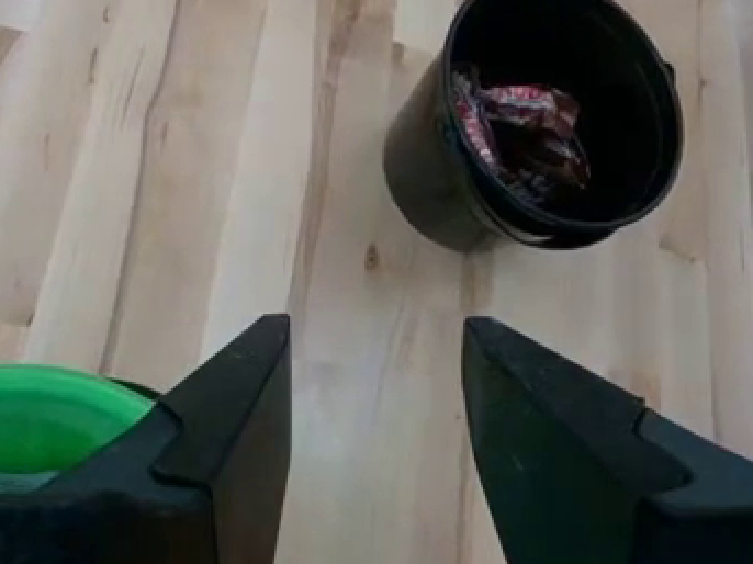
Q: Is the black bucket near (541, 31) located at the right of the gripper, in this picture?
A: yes
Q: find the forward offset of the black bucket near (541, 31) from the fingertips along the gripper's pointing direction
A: 339 mm
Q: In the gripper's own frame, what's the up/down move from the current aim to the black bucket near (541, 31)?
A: up: 18 mm
